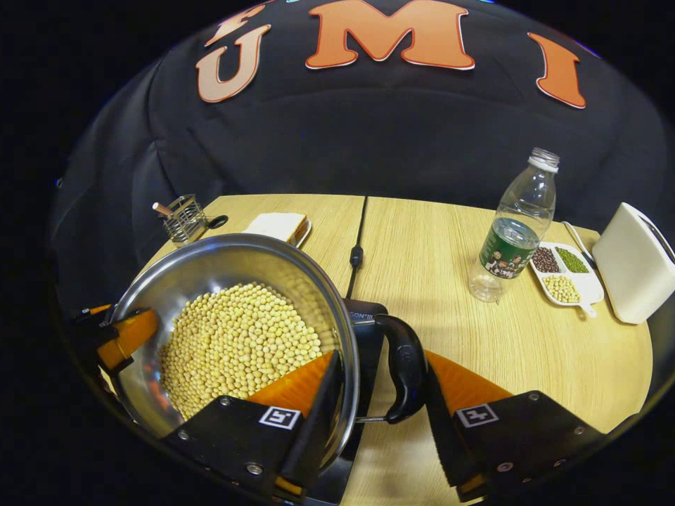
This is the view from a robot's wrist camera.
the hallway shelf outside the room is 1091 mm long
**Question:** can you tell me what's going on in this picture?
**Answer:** a gripper with orange fingers is at a wooden table with a metal pot of yellowish beans, a plastic bottle, a divided dish and a few other items, in front of a dark curtain with orange letters.

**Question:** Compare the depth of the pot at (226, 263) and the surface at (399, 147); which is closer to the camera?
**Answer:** the pot at (226, 263)

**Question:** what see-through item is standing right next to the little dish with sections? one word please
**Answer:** bottle

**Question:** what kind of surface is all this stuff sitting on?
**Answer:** it's sitting on a light wood-look tabletop.

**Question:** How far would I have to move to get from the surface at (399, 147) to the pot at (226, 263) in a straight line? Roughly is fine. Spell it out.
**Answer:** eighteen inches

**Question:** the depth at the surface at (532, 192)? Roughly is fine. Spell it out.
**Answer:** six inches

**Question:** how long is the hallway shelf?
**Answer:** 1091 mm

